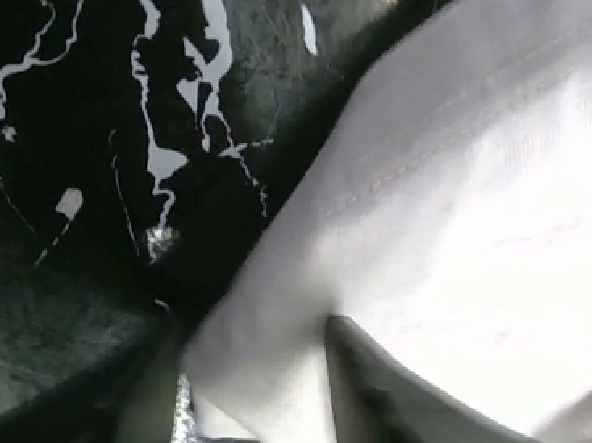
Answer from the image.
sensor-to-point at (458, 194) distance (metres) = 0.130
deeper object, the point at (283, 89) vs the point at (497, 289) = point at (497, 289)
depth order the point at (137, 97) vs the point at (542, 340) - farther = point at (542, 340)
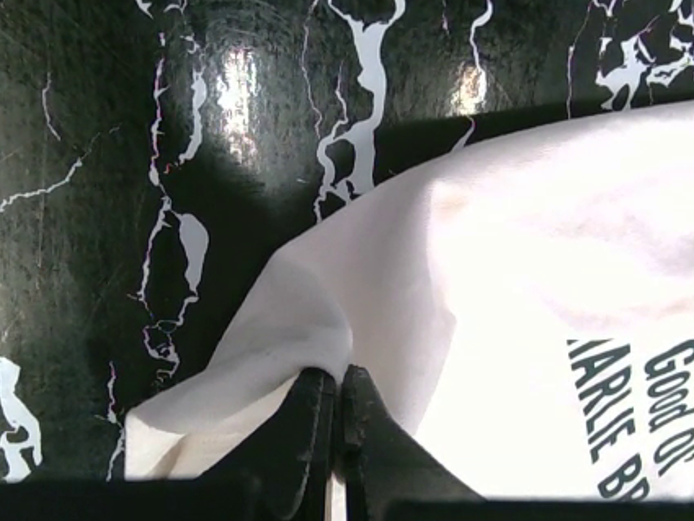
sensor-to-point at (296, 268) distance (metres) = 0.203
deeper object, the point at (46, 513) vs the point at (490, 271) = point at (490, 271)
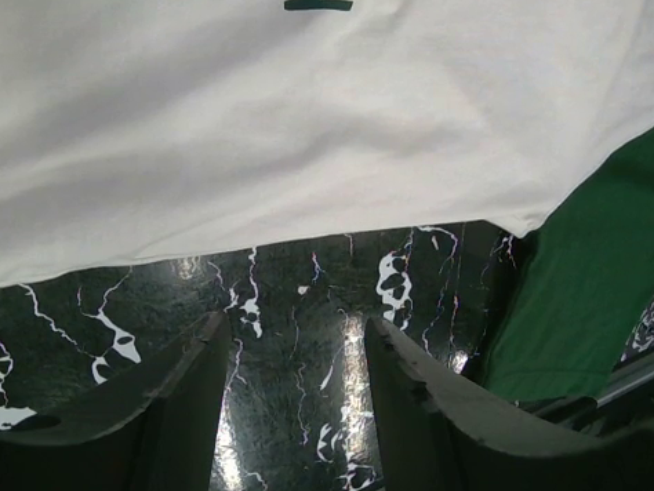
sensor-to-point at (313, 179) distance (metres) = 0.263
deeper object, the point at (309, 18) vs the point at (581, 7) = point at (581, 7)
